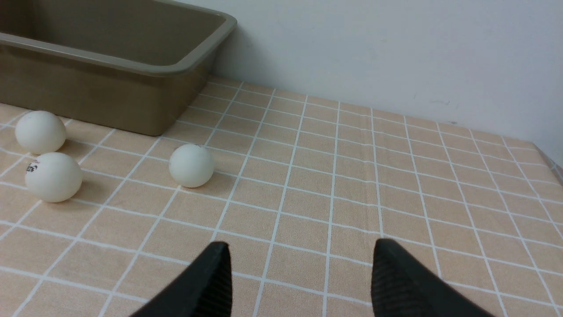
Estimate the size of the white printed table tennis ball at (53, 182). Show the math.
True span ~ 3.9 cm
Endpoints: (53, 152), (53, 202)
Span in the image = 202 - 152 = 50 px
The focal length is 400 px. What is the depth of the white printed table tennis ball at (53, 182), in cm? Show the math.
Depth = focal length * true span / span in the image = 400 * 3.9 / 50 = 31.2 cm
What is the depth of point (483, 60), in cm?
53.2
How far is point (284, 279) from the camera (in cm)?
30.5
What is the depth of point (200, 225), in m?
0.34
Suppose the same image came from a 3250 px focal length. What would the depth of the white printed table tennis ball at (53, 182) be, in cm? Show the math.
Depth = focal length * true span / span in the image = 3250 * 3.9 / 50 = 253.5 cm
